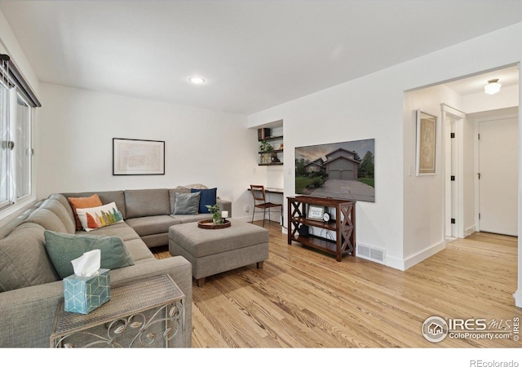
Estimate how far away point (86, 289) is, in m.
1.02
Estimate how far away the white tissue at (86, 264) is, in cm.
111.0
